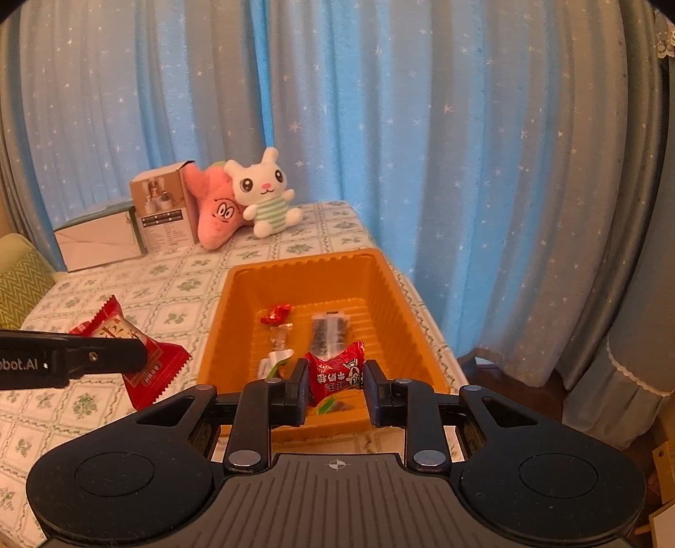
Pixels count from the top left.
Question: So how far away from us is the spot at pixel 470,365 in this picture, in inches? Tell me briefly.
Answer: 49.7 inches from the camera.

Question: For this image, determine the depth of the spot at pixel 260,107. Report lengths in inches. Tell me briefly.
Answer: Depth: 28.5 inches.

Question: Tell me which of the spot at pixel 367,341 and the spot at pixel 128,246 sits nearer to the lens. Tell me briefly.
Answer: The spot at pixel 367,341 sits closer.

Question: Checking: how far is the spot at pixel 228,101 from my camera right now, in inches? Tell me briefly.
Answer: That's 27.3 inches.

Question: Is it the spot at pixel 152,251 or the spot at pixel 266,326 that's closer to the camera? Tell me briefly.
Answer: The spot at pixel 266,326 sits closer.

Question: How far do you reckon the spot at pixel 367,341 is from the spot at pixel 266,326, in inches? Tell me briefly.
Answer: I get 5.5 inches.

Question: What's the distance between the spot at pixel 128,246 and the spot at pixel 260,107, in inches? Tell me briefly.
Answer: Around 19.4 inches.

